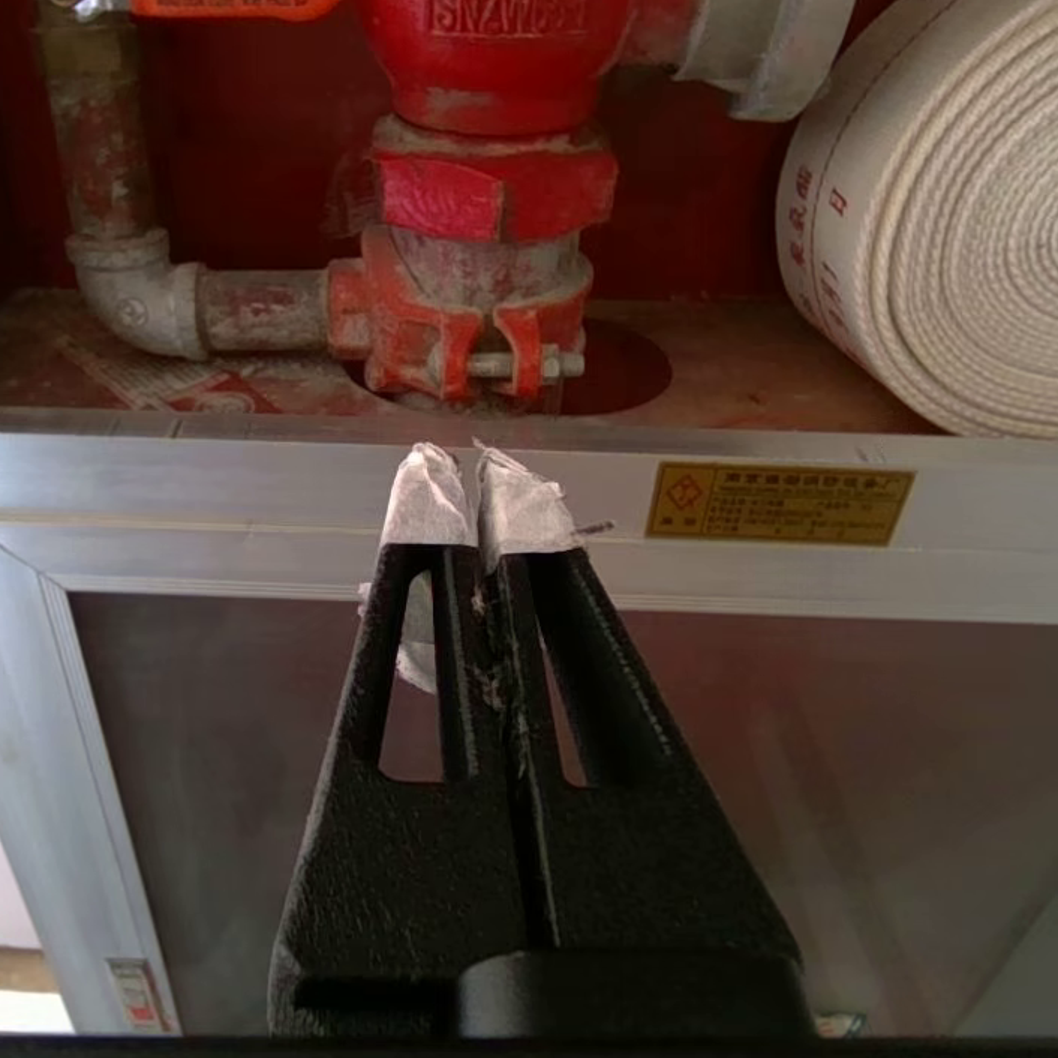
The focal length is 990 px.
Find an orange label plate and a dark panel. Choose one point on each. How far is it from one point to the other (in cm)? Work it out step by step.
Orange label plate: pixel (780, 501), depth ≈ 36.7 cm
Dark panel: pixel (853, 818), depth ≈ 48.1 cm
Gap in the image plane ≈ 17.4 cm
Depth gap = 48.1 − 36.7 = 11.4 cm
Straight-line distance = √(gap in the image plane² + depth gap²) = √(17.4² + 11.4²) = 20.8 cm
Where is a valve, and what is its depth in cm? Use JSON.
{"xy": [486, 176], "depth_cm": 34.4}
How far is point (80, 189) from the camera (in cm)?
38.6
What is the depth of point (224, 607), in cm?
41.1
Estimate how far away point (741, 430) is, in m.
0.369
